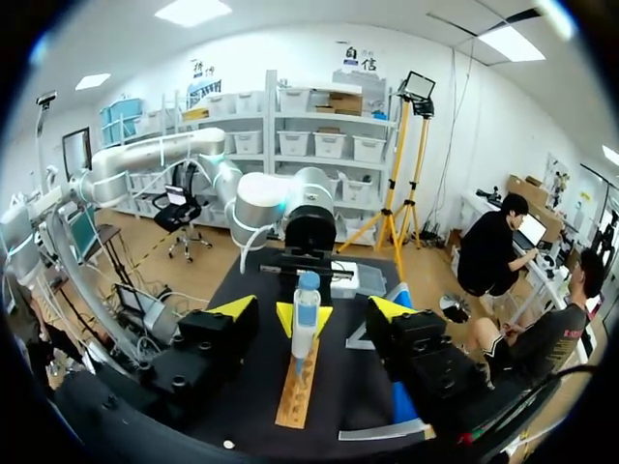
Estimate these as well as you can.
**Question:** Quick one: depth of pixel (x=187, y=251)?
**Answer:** Depth: 185.8 cm.

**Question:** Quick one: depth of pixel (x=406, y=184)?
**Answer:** Depth: 225.5 cm.

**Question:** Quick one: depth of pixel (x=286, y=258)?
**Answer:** Depth: 28.2 cm.

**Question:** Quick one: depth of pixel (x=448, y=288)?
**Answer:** Depth: 171.2 cm.

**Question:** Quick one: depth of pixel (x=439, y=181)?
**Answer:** Depth: 219.8 cm.

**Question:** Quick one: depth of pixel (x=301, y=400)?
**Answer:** Depth: 30.9 cm.

